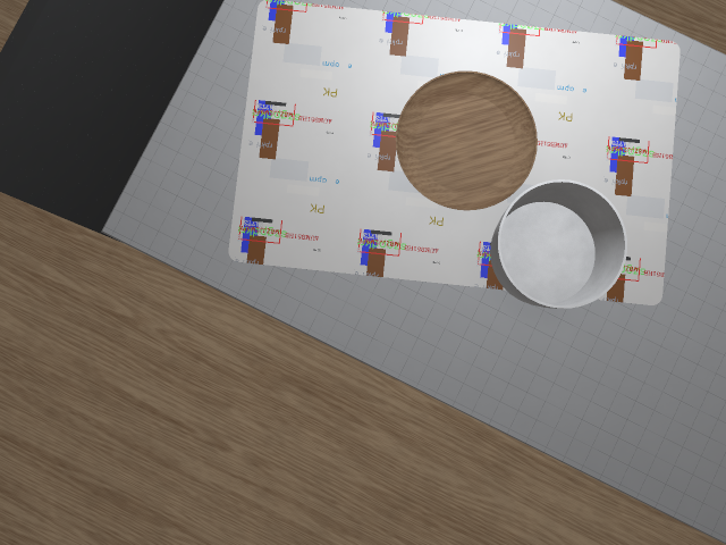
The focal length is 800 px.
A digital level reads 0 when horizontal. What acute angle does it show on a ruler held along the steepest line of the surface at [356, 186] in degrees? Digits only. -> 0
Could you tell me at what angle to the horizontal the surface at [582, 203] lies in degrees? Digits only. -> 85
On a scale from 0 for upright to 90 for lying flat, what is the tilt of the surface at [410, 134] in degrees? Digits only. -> 67
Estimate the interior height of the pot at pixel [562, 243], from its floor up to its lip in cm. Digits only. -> 10
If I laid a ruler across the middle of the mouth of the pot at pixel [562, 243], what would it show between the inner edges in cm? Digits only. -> 16
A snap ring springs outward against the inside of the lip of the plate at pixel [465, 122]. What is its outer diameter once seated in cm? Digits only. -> 19
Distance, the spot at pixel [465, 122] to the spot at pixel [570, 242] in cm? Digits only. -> 22
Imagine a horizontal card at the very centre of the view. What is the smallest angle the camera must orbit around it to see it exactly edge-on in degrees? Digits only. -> 85
